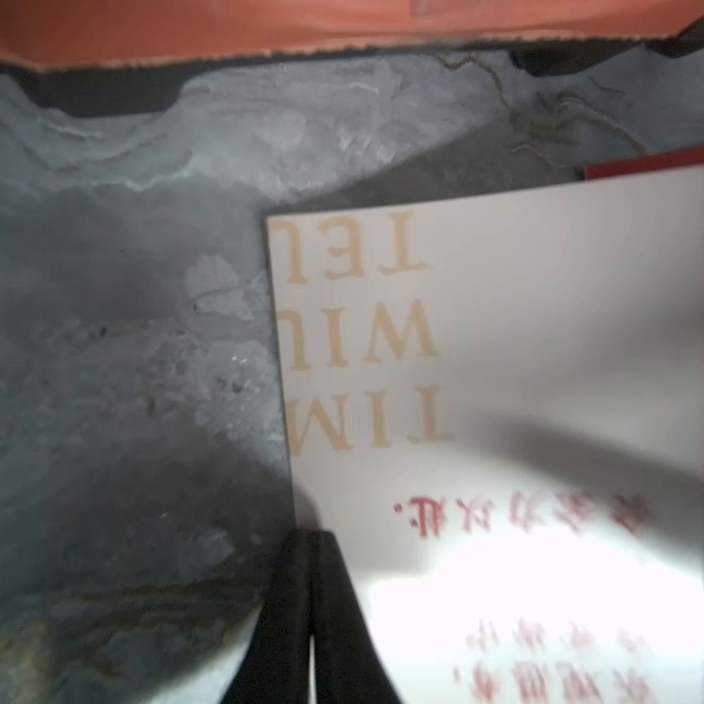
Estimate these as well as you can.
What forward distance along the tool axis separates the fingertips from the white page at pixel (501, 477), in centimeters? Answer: Looks like 0.7 cm.
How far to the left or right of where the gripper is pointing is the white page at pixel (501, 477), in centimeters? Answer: About 4.4 cm to the right, I think.
